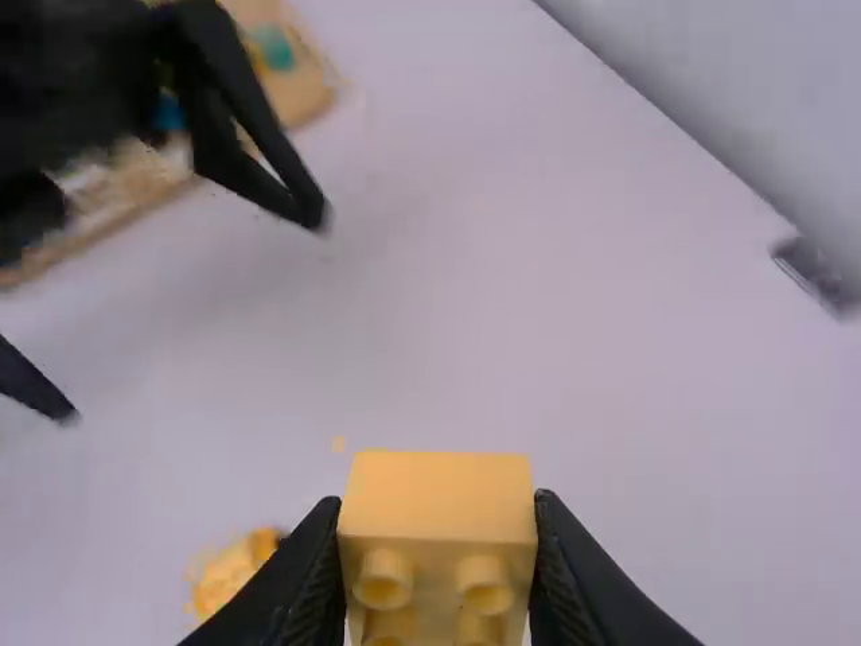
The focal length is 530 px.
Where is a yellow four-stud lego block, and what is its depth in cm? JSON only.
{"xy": [437, 539], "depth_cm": 8.0}
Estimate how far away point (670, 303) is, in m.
0.358
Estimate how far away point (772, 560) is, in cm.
28.9
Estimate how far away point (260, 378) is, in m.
0.383
